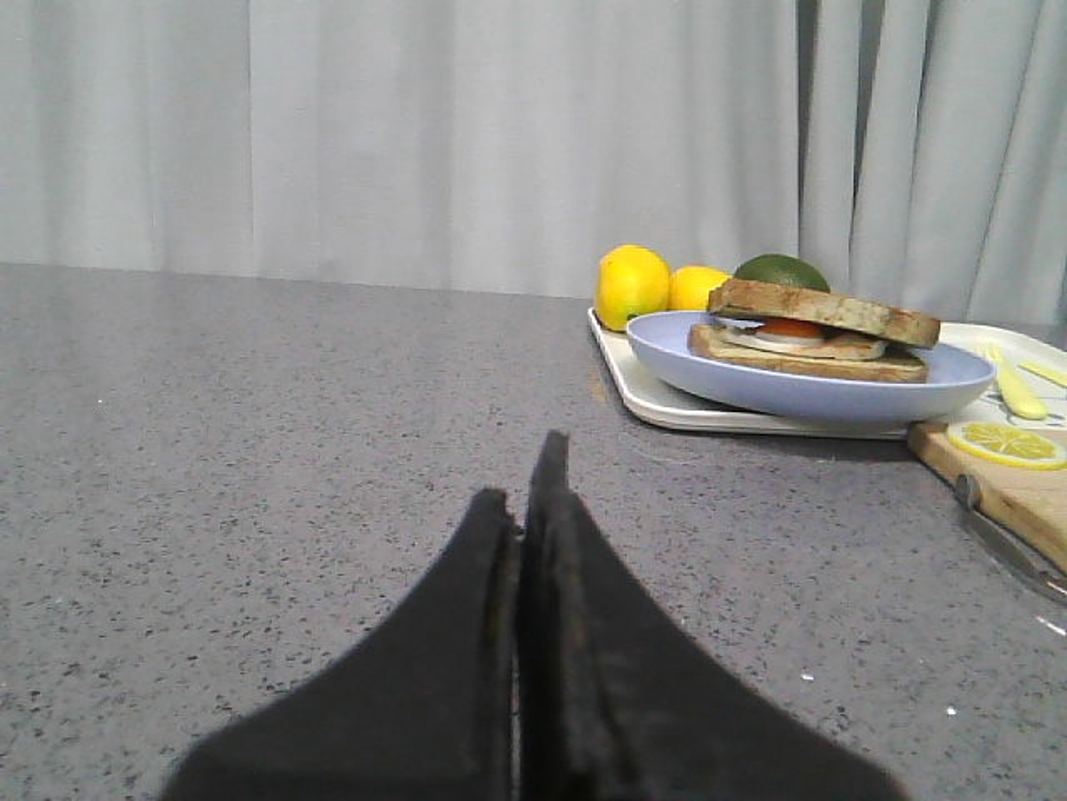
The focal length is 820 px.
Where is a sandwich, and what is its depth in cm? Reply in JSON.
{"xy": [772, 326], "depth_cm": 52.9}
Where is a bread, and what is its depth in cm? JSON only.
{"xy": [739, 299], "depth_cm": 51.0}
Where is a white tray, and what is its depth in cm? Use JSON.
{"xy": [661, 404], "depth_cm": 50.4}
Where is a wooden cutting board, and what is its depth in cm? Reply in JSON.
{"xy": [1024, 499], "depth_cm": 37.1}
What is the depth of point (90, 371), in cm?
50.1
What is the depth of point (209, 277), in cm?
76.2
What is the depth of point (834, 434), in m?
0.470
